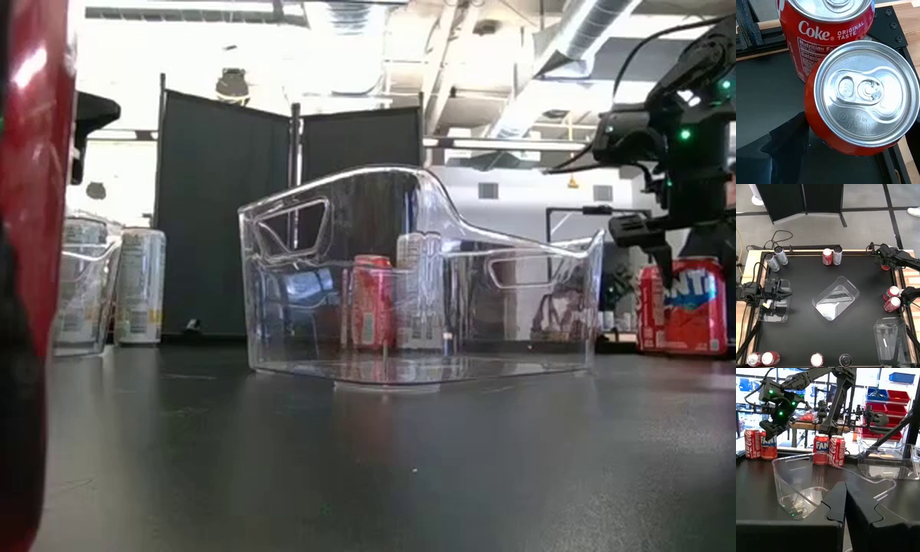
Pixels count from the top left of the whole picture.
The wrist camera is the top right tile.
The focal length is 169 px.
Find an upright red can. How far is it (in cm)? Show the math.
Pixel: (863, 95)
Opposite edges: (821, 138), (903, 57)
Span in the image = sqrt((903 - 821)^2 + (138 - 57)^2) = 115 px
True span ≈ 6.0 cm
Depth = focal length * true span / span in the image = 169 * 6.0 / 115 = 8.8 cm
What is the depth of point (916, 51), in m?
0.235
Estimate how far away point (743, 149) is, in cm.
6.2
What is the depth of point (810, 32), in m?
0.098
